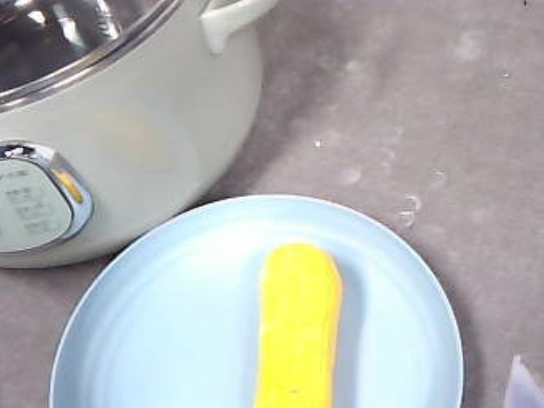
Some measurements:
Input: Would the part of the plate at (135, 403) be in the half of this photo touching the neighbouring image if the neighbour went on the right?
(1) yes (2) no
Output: (2) no
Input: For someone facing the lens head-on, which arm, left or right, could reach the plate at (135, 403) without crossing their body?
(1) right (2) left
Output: (1) right
